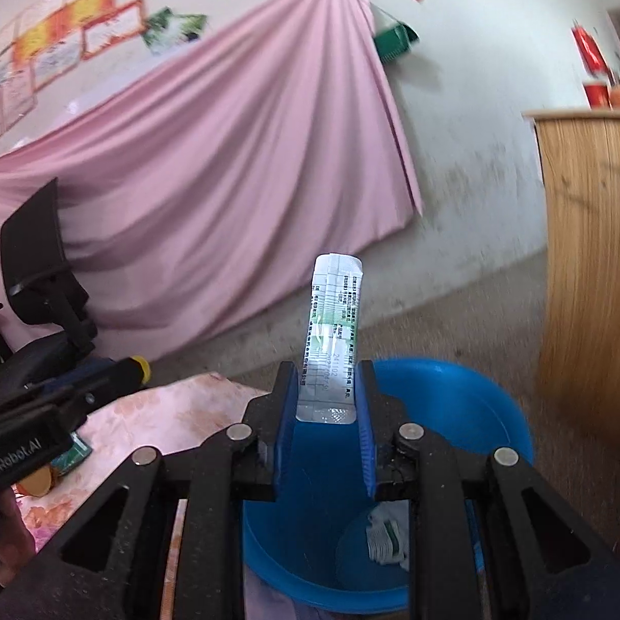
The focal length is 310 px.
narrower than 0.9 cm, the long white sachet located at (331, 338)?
No
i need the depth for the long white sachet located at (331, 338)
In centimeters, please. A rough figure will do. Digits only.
13
